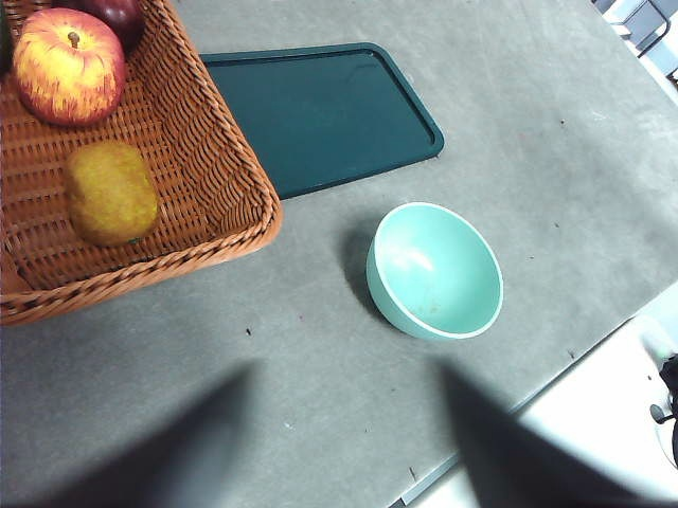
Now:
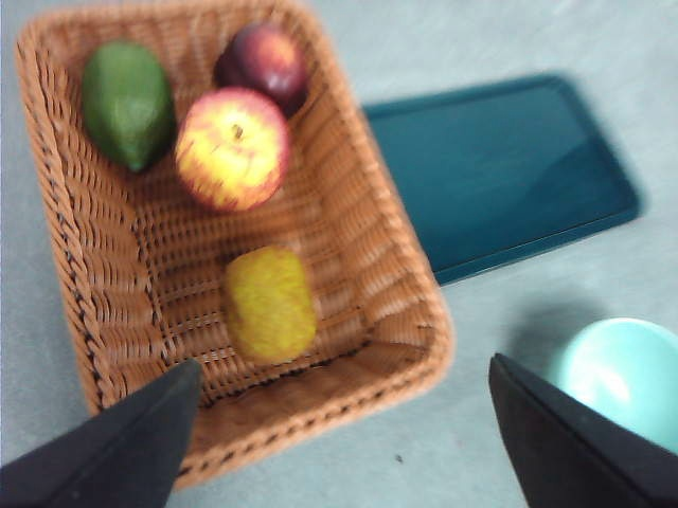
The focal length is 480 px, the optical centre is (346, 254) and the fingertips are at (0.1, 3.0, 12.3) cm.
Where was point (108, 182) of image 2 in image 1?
out of view
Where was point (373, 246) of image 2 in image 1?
[210, 150]
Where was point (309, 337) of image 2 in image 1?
[151, 214]
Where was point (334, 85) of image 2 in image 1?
[169, 16]
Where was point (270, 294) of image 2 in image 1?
[110, 173]
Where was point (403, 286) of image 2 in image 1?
[237, 178]
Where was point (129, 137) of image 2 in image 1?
out of view
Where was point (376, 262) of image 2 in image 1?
[214, 164]
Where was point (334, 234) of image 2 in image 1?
[175, 151]
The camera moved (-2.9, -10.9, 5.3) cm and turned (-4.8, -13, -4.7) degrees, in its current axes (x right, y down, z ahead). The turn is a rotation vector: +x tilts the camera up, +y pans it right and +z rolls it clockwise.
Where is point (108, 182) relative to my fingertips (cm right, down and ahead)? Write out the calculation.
Same point in image 1: out of view, so can't triangulate
Depth ≈ 30.7 cm
Right of the camera = (x - centre x) × depth / focal length = (108 - 346) × 30.7 / 480 = -15.2 cm
Down from the camera = (y - centre y) × depth / focal length = (182 - 254) × 30.7 / 480 = -4.6 cm
Offset = (right, down, depth) - fingertips = (-15.2, -4.6, 30.7) - (0.1, 3.0, 12.3) = (-15.3, -7.6, 18.4) cm
If I closed now, would that point be between the fingertips? no
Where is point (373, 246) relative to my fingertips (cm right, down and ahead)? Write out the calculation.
Same point in image 1: (210, 150)
Lens distortion: small
With the camera's turn undone = (210, 150) rotated by (4.8, 13, 4.7) degrees = (331, 105)
Parallax in y = 105 - 246 = -141 px
Pixels from centre = 105 - 254 = -149 px
Depth = (focal length × move down - pixels from centre × move ahead) / parallax = (480 × (-10.9) - (-149) × 5.3) / (-141) = (-5232 - (-789.7)) / (-141) = -4442.3 / (-141) = 31.5 cm
Right of the camera = (x - centre x) × depth / focal length = (373 - 346) × 31.5 / 480 = 1.8 cm
Down from the camera = (y - centre y) × depth / focal length = (246 - 254) × 31.5 / 480 = -0.5 cm
Offset = (right, down, depth) - fingertips = (1.8, -0.5, 31.5) - (0.1, 3.0, 12.3) = (1.7, -3.5, 19.2) cm
If I closed now, would that point be between the fingertips? no
